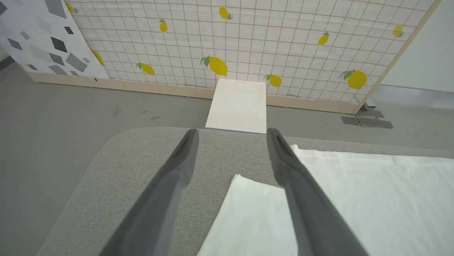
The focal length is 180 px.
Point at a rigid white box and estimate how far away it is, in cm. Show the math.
Pixel: (239, 106)
Edge pixels: (211, 103), (266, 108)
Apparent size = √((266 - 211)² + (108 - 103)²) = 55 px
True size ≈ 22.0 cm
Depth = focal length · true size / apparent size = 180 · 22.0 / 55 = 72.0 cm
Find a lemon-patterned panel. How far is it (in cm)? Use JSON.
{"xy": [248, 42], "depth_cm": 67.4}
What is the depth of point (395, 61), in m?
0.64
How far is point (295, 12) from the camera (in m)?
0.57
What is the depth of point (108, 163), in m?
0.31
